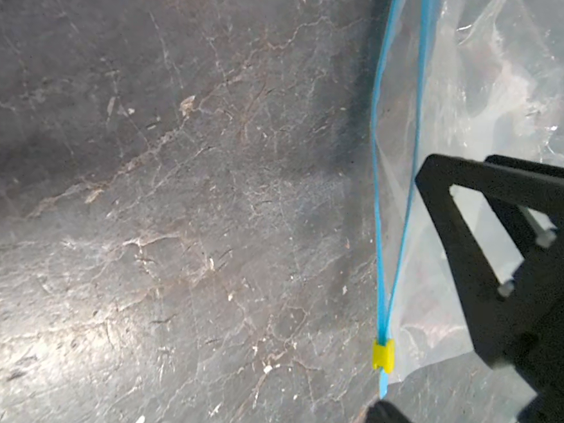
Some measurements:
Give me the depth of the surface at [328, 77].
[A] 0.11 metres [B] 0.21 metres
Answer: B
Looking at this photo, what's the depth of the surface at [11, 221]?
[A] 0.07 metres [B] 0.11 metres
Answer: B
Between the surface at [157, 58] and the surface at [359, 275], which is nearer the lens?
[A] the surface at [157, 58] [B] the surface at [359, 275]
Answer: A
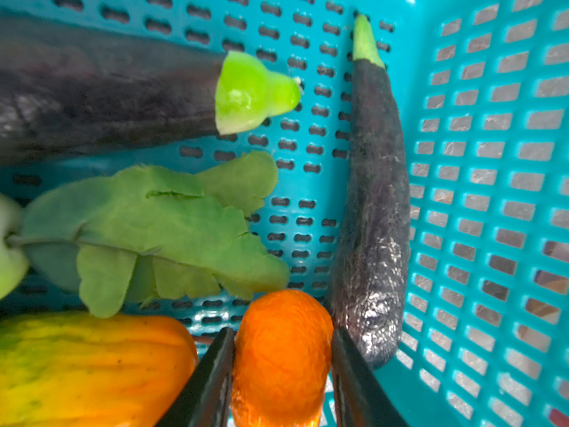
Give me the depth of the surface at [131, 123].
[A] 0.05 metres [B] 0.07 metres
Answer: B
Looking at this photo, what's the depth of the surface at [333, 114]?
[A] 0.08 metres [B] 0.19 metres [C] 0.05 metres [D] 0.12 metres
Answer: D
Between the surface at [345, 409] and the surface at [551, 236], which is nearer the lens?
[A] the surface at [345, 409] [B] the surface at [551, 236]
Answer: A
